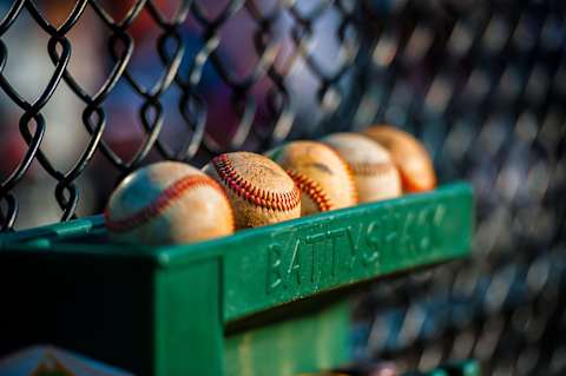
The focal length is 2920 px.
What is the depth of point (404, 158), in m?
2.049
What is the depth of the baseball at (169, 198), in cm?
176.9
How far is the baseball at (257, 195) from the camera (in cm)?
183.5
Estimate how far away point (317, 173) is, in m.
1.918
